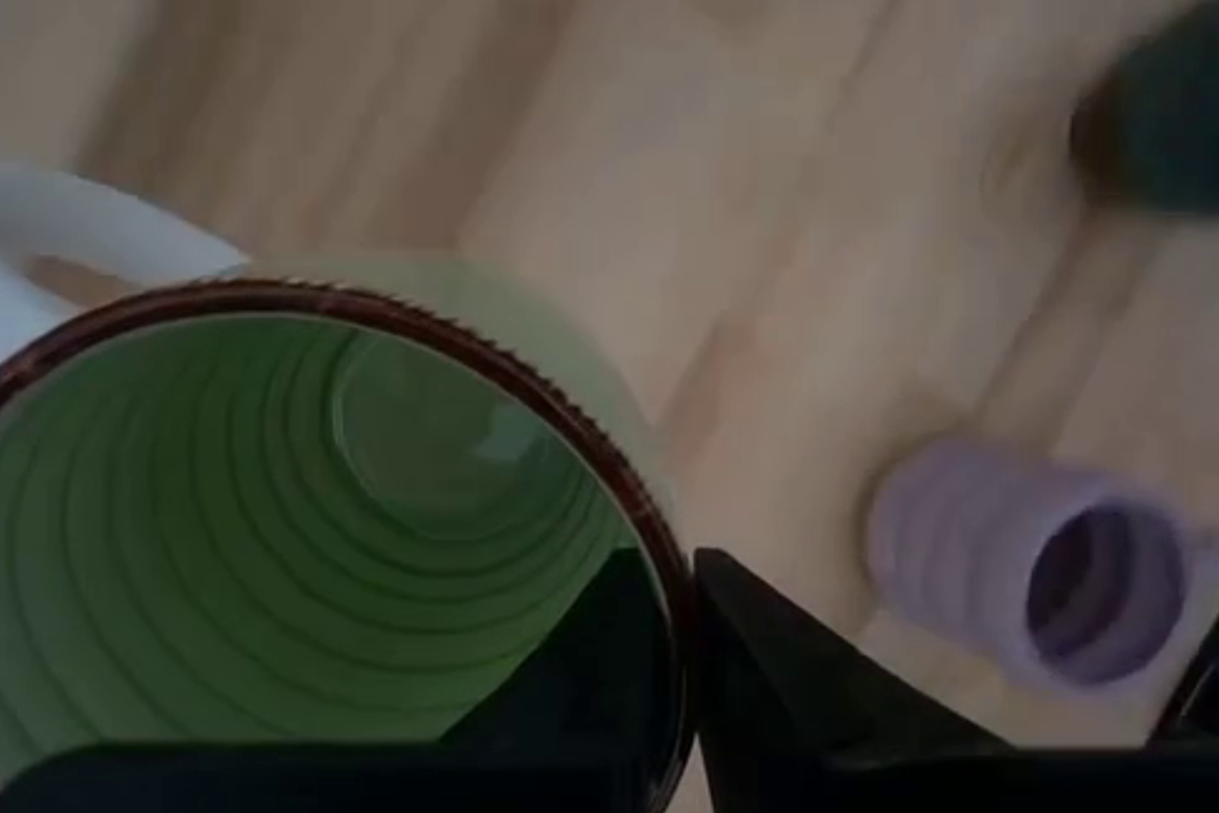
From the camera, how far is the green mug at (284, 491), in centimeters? Estimated at 14.1cm.
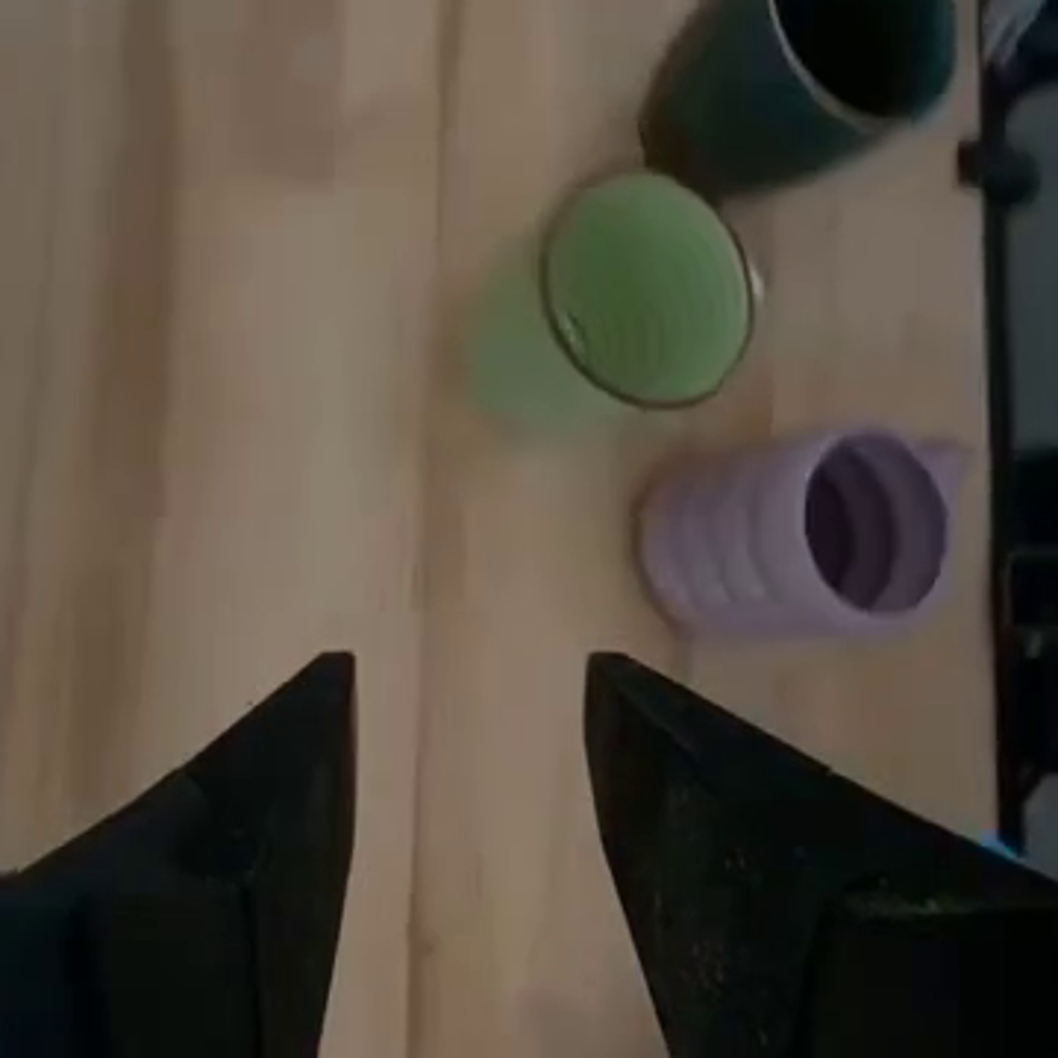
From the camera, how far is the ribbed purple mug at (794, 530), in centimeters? Estimated at 34.8cm.
